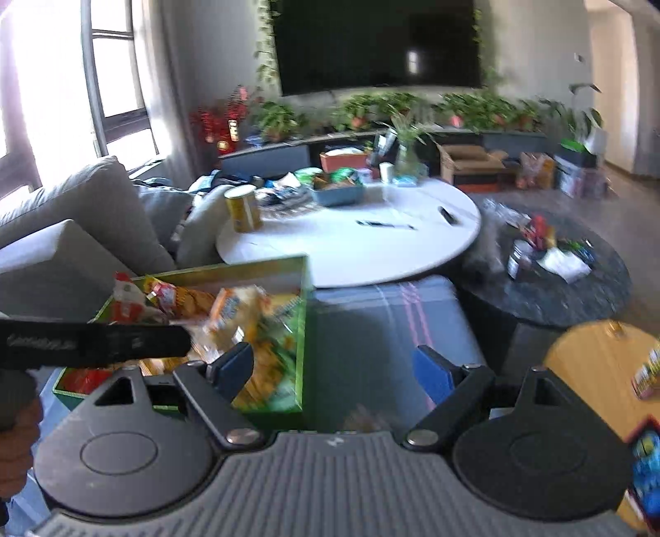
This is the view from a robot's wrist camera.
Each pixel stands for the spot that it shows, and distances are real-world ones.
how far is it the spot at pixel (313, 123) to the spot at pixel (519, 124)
154.3 centimetres

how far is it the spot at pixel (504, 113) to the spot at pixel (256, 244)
205.9 centimetres

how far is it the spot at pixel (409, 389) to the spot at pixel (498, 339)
43.2 centimetres

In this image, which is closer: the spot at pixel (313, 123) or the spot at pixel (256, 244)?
the spot at pixel (256, 244)

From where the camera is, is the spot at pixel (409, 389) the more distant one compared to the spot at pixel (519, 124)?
no

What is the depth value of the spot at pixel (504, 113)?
173.6 centimetres

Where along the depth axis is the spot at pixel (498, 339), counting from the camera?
56.7 centimetres

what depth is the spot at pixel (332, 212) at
80.0 centimetres

